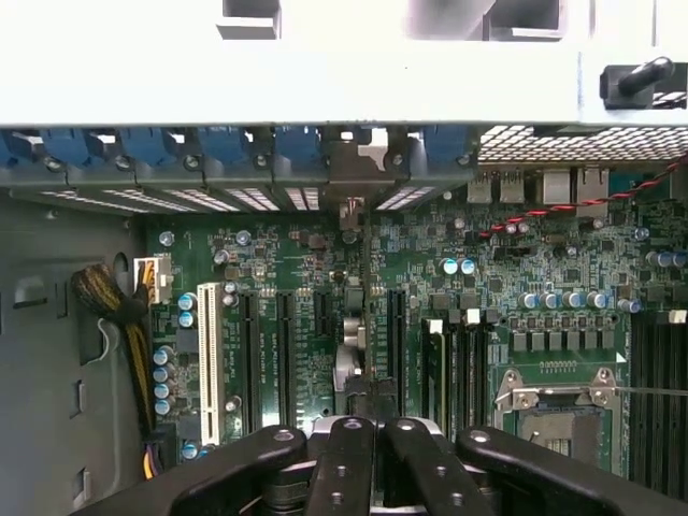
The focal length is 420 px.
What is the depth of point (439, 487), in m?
0.078
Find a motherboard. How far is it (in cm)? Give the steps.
Pixel: (500, 327)
Edge pixels: (152, 316), (638, 334)
Size in the image = √((638 − 152)² + (334 − 316)²) = 486 px
True size ≈ 27.7 cm
Distance = focal length × true size / size in the image = 420 × 27.7 / 486 = 23.9 cm
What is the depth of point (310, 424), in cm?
23.7
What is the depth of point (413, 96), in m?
0.086
